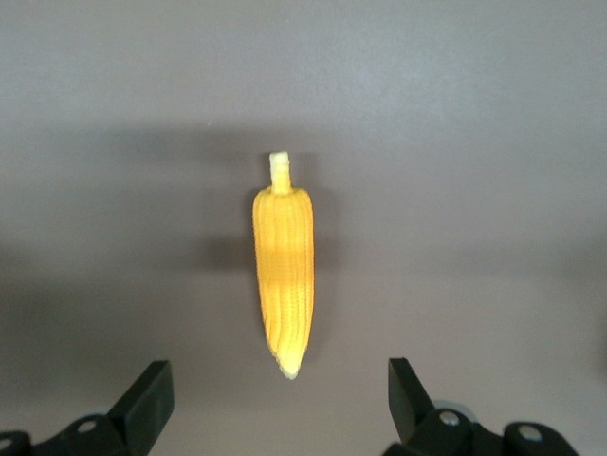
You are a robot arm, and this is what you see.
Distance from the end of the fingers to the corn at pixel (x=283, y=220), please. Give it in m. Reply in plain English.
Estimated at 0.139 meters.
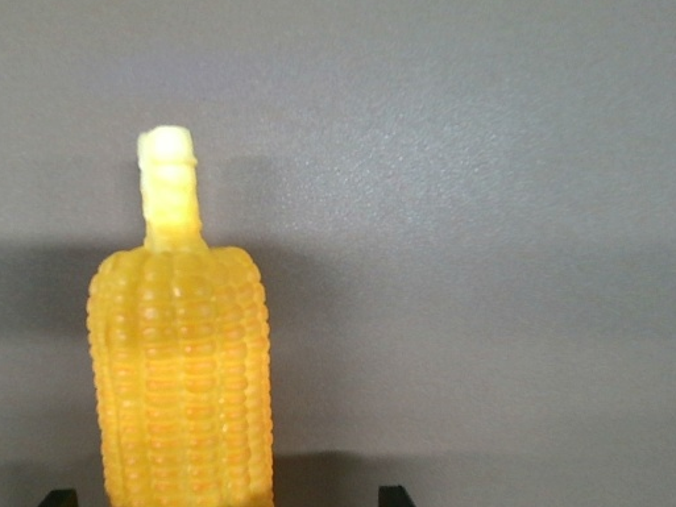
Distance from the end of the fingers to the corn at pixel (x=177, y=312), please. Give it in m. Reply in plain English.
Estimated at 0.072 meters.
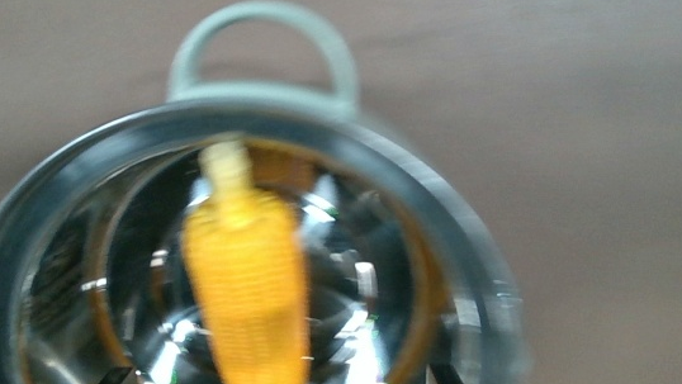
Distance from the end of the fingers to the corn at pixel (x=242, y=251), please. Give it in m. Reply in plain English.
Estimated at 0.079 meters.
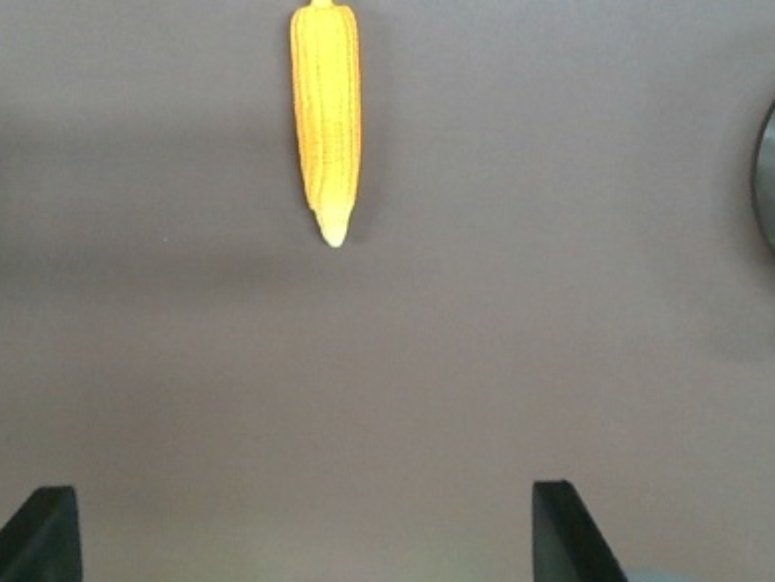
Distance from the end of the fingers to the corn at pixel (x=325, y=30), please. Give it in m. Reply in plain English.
Estimated at 0.422 meters.
